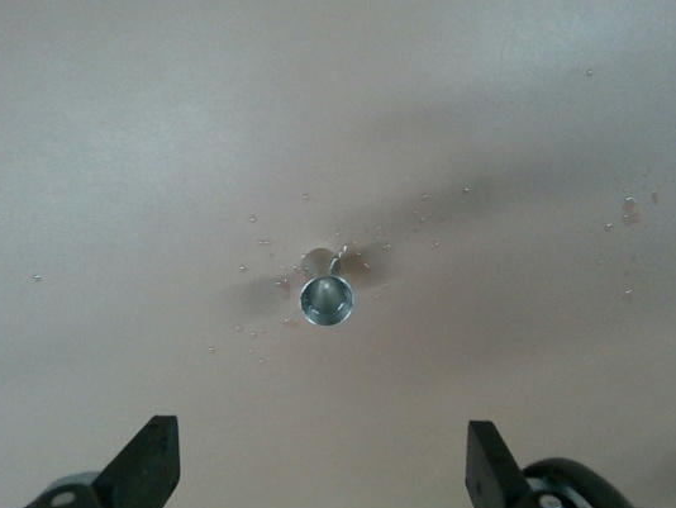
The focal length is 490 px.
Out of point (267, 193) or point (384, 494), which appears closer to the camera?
point (267, 193)

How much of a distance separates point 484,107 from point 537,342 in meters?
0.287

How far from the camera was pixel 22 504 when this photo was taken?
1.934 feet

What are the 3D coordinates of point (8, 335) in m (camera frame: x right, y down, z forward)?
(-0.357, 0.088, 0.538)

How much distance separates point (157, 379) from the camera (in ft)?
1.846

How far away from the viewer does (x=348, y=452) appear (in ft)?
1.983

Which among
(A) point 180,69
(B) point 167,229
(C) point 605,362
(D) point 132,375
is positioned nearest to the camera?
(A) point 180,69

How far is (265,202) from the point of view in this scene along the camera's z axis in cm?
52.2

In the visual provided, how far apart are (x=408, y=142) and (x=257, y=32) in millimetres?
185

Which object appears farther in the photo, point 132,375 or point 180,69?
point 132,375

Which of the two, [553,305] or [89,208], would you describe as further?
[553,305]

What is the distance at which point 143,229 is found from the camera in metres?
0.521

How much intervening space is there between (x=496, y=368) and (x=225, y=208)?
1.214 ft

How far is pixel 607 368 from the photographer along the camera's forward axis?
0.602 meters

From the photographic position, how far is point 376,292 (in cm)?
55.6

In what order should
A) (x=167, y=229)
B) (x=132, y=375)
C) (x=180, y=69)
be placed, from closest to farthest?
(x=180, y=69)
(x=167, y=229)
(x=132, y=375)

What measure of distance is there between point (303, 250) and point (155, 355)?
0.206 metres

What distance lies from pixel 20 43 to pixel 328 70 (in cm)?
29.1

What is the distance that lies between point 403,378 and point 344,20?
39.8 centimetres

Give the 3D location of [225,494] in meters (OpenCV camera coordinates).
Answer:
(-0.139, 0.298, 0.606)

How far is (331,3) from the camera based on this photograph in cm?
47.9

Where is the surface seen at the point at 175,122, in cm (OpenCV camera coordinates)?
(-16.3, -13.2, 49.7)

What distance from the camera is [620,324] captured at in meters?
0.589
